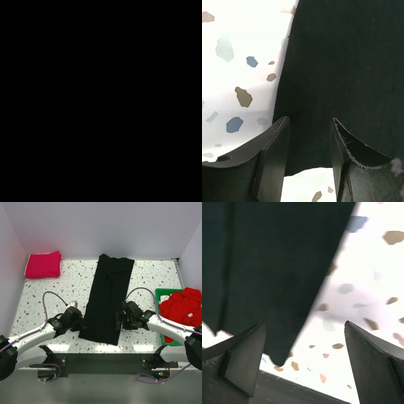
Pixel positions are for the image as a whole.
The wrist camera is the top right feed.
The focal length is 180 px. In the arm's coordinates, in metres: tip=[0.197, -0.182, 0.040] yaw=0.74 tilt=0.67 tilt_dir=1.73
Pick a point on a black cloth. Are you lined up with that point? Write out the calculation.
Black cloth: at (368, 60)
Going straight down, the gripper lands at: (297, 107)
Error right in the picture ≈ 0.079 m
Error up in the picture ≈ 0.040 m
Picture right, in the arm's axes = (cos(yaw), sin(yaw)) = (cos(0.74), sin(0.74)) = (0.738, 0.674)
Picture up, in the arm's axes = (-sin(yaw), cos(yaw)) = (-0.674, 0.738)
Move = error right · picture right + error up · picture up = 0.079 · (0.738, 0.674) + 0.040 · (-0.674, 0.738) = (0.031, 0.083) m
Target = tip + move = (0.197, -0.182) + (0.031, 0.083) = (0.228, -0.099) m
Distance to move = √(0.031² + 0.083²) = 0.089 m
Lined up (within 0.02 m)? 0.089 ≥ 0.02, so no
